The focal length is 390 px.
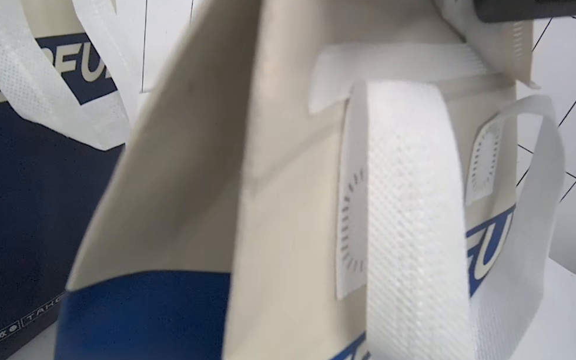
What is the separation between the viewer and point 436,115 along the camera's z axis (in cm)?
8.2

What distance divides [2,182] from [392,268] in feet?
0.652

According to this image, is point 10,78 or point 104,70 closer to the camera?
point 10,78

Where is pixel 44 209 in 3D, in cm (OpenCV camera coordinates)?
(-13.8, 1.7, 22.1)

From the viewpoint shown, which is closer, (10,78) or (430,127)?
(430,127)

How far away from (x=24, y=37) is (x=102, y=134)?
0.052 meters

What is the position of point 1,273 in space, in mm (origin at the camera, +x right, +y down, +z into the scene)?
(-158, 49, 212)

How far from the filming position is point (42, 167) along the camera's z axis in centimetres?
20.9

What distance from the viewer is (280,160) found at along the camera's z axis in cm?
6.8

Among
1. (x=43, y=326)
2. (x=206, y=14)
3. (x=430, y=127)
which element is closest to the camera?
(x=206, y=14)

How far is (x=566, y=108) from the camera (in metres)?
0.560

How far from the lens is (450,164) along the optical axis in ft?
0.265

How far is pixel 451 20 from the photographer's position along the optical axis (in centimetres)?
11.5

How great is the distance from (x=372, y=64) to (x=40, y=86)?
5.95 inches

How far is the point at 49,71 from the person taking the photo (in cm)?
17.2

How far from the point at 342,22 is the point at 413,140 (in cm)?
2.5

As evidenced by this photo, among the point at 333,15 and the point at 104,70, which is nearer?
the point at 333,15

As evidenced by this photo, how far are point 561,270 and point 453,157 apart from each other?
1.869ft

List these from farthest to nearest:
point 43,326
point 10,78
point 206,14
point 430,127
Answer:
point 43,326 > point 10,78 > point 430,127 > point 206,14

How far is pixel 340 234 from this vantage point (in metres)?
0.083

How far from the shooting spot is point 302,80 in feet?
0.223

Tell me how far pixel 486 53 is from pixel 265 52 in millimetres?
97

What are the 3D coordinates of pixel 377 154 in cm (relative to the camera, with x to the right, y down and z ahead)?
(1.8, -0.4, 7.9)
